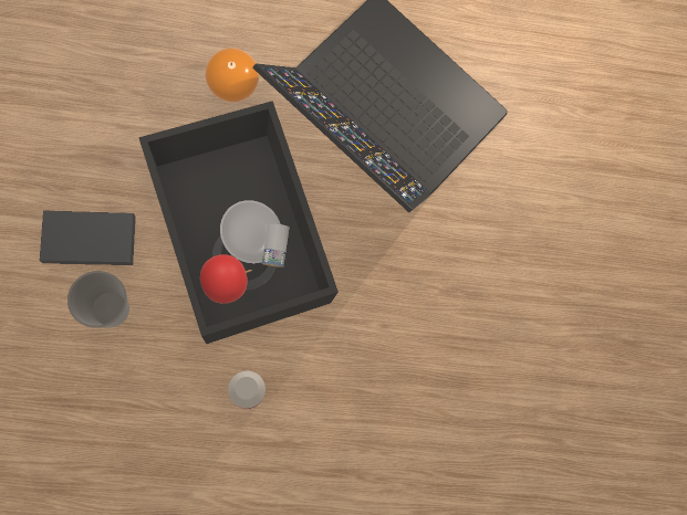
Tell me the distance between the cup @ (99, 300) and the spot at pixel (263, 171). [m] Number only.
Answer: 0.32
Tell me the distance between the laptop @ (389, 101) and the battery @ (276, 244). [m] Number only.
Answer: 0.32
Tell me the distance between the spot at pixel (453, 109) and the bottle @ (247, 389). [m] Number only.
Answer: 0.59
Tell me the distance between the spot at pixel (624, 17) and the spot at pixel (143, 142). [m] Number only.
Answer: 0.87
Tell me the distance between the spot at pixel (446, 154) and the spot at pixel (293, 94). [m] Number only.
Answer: 0.30
